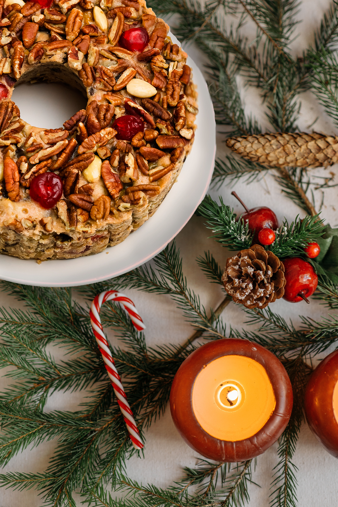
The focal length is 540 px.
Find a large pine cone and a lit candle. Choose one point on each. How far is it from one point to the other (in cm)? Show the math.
Large pine cone: pixel (254, 277), depth ≈ 42.1 cm
Lit candle: pixel (230, 400), depth ≈ 40.0 cm
Gap across the image ≈ 9.1 cm
Depth gap = 42.1 - 40.0 = 2.1 cm
Total distance = sqrt(gap across the image^2 + depth gap^2) = sqrt(9.1^2 + 2.1^2) = 9.3 cm
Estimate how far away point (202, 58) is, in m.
0.502
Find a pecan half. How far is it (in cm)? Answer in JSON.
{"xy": [11, 179], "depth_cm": 38.3}
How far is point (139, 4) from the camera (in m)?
0.425
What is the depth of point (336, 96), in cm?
49.1
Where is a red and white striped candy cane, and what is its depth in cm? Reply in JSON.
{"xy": [109, 357], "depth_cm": 43.4}
